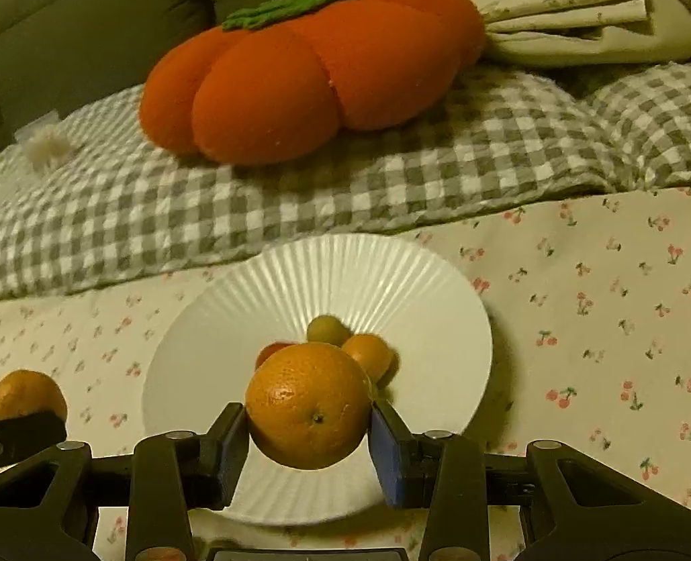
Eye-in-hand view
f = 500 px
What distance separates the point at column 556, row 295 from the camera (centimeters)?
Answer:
32.0 centimeters
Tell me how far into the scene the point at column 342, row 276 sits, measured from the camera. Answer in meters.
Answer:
0.346 meters
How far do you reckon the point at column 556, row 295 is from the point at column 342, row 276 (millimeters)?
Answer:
149 millimeters
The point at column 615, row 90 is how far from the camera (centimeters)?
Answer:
45.8 centimeters
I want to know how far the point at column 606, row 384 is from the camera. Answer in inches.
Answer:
10.2 inches
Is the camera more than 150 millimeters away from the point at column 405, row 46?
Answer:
yep
